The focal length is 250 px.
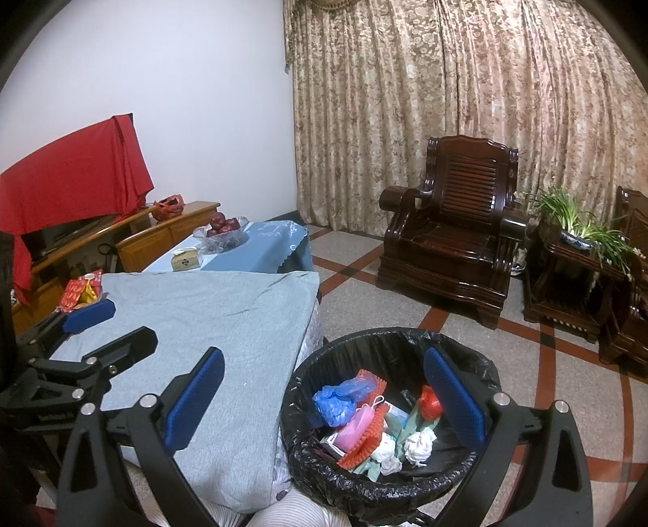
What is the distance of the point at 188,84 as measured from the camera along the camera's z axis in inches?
54.96

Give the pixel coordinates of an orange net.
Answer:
(365, 436)

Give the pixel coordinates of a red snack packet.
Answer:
(81, 285)

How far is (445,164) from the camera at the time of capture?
1519 millimetres

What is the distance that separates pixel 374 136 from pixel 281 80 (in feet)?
4.21

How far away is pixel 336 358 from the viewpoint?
0.45 meters

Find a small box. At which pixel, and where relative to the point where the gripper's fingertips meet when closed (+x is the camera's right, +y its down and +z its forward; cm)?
[185,259], offset (-52.1, -10.1, 70.4)

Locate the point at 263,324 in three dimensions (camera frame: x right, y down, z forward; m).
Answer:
(-0.139, 0.110, 0.553)

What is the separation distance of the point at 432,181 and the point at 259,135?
170.5cm

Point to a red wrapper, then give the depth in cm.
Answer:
[430, 403], 36.0 cm

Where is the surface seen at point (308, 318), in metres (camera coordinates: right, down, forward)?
(-0.035, 0.091, 0.543)

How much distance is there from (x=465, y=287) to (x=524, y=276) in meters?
0.83

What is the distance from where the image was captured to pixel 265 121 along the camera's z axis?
84.25 inches

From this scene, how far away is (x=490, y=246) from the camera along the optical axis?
48.21 inches

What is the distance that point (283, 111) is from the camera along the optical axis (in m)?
2.26

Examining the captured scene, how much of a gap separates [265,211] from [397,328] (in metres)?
2.32

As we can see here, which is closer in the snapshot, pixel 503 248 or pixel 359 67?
pixel 503 248

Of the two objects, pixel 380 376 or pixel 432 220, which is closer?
pixel 380 376

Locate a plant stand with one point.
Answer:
[579, 259]

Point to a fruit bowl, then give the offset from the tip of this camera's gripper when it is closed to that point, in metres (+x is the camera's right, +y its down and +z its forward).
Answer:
(221,233), offset (-0.430, -0.218, 0.840)

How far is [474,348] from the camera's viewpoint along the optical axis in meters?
1.02

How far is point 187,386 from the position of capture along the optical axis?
0.08 meters

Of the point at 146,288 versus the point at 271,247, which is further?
the point at 271,247
